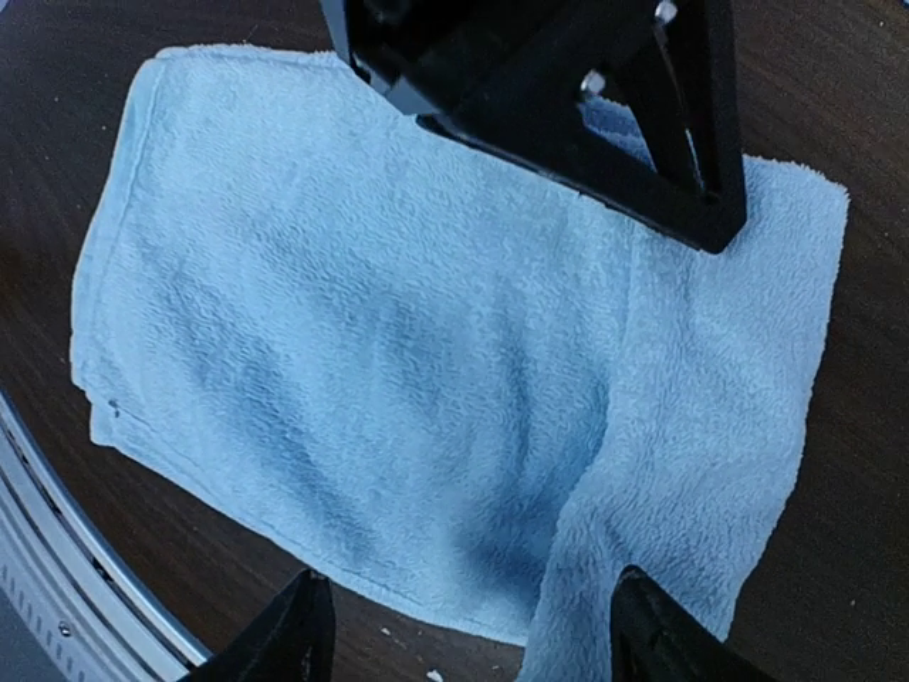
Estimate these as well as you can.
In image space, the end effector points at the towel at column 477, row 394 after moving up.
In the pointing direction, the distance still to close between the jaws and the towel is 2.4 in.
